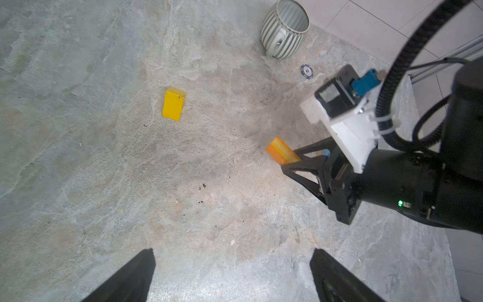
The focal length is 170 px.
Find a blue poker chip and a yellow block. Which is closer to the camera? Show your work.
Blue poker chip: at (307, 72), depth ~ 44.0 cm
Yellow block: at (175, 95), depth ~ 27.7 cm
Compare the depths: 27.7 < 44.0
Closer: yellow block
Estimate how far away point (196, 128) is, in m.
0.306
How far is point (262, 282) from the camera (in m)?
0.289
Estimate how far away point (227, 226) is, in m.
0.289
